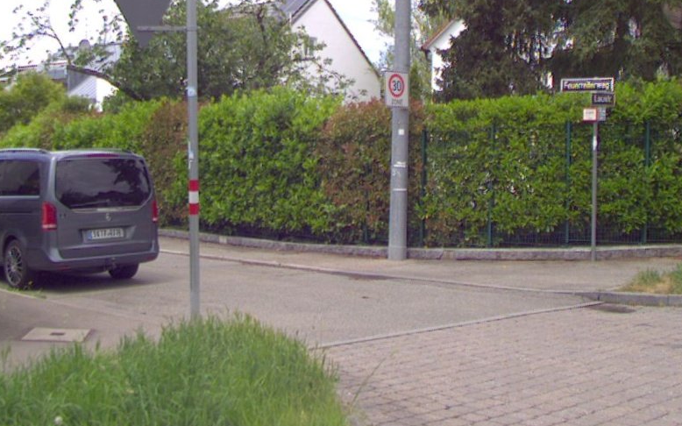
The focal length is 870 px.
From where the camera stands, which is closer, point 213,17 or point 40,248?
point 40,248

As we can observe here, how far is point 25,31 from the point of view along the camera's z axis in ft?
72.6

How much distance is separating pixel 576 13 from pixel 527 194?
18.4ft

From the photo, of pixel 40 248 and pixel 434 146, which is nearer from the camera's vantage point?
pixel 40 248

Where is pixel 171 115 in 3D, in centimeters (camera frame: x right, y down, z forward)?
(-403, -223, 2027)

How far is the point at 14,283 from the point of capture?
1174 cm

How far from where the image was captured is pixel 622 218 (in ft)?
47.0

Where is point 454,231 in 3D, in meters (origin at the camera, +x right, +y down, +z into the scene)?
(1.93, 0.29, 15.35)

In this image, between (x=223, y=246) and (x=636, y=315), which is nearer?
(x=636, y=315)

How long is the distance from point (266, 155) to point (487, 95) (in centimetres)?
475

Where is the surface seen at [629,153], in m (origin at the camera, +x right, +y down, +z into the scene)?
(4.53, -0.91, 14.17)

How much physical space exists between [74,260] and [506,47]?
29.9 feet

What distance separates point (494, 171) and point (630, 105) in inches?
90.7

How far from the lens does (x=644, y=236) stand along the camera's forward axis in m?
15.2

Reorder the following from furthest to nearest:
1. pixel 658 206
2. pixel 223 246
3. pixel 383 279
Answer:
pixel 223 246 > pixel 658 206 > pixel 383 279

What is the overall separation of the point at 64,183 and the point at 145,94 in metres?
12.5

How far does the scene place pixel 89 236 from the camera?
1160 cm

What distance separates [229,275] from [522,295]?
440 centimetres

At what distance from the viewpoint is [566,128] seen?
558 inches

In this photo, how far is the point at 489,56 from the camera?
16.7 m

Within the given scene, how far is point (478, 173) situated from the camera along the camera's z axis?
1463 centimetres

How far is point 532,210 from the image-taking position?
14554 millimetres

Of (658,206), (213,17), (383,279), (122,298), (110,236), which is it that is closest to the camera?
(122,298)
